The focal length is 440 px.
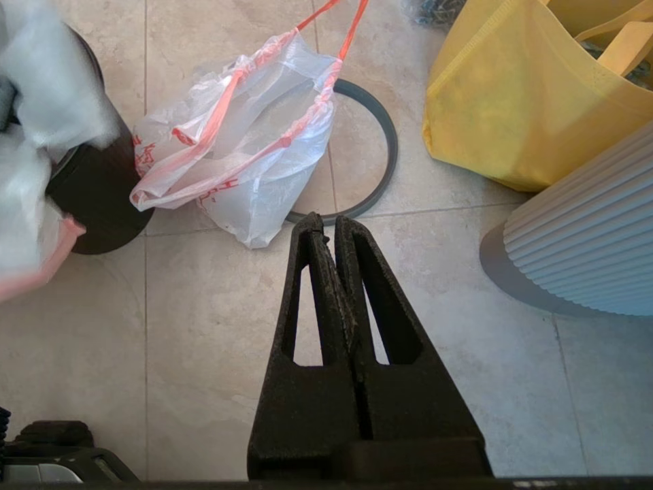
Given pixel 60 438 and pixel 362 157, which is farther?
pixel 362 157

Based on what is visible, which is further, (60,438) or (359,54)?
(359,54)

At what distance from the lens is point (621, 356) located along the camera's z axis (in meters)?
0.680

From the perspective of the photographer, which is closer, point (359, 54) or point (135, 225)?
point (135, 225)

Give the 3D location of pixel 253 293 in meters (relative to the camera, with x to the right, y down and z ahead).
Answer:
(-0.112, 0.073, 0.653)

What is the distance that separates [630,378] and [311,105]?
612 mm

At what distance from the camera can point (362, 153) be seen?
0.712m

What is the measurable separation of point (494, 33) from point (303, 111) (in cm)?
24.9

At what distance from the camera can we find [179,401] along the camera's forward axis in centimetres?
61.1

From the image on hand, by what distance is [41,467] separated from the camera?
36.1 cm

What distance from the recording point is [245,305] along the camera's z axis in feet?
2.127

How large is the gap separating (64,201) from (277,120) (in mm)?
263

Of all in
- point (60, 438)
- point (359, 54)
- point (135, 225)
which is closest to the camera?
point (60, 438)

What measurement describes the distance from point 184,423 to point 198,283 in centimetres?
20.0

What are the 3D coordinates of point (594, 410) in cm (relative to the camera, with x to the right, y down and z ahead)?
(38.7, 24.0, 65.7)

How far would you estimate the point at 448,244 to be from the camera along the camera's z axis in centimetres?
68.6

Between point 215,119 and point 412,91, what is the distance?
14.77 inches

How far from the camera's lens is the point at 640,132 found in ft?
1.315

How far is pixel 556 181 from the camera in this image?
1.862 feet

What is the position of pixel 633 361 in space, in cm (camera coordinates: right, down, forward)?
(45.7, 17.4, 68.0)

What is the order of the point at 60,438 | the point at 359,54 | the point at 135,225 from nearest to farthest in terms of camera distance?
the point at 60,438
the point at 135,225
the point at 359,54

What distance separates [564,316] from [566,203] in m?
0.292

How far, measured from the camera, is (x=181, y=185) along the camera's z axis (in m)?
0.533
